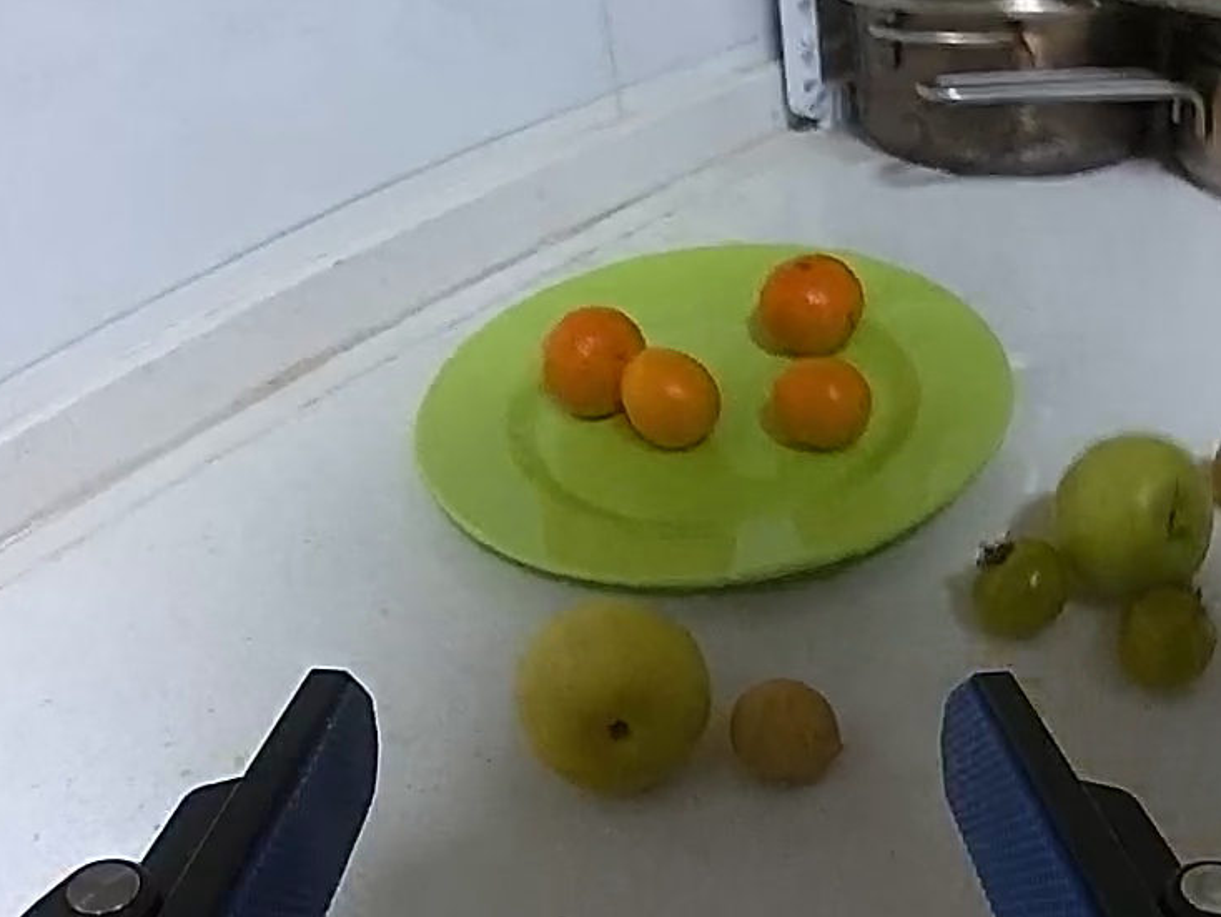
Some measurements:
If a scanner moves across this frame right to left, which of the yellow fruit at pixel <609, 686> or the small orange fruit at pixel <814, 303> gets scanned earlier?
the small orange fruit

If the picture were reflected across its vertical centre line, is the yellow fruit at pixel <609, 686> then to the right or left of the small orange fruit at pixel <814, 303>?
right

